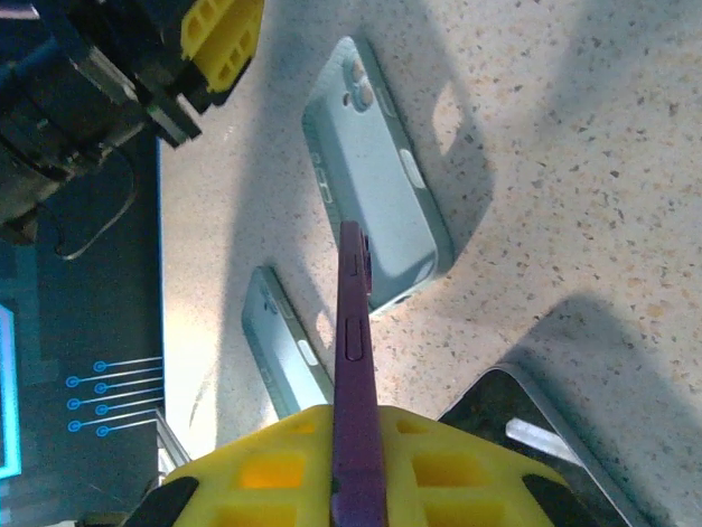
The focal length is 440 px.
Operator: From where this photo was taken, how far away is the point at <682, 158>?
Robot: I'd say 5.0 inches.
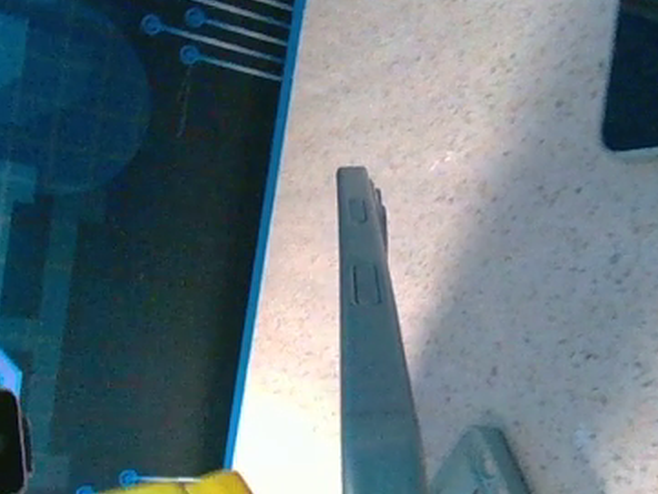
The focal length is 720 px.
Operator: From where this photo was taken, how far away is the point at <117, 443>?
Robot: I'd say 28.7 inches.
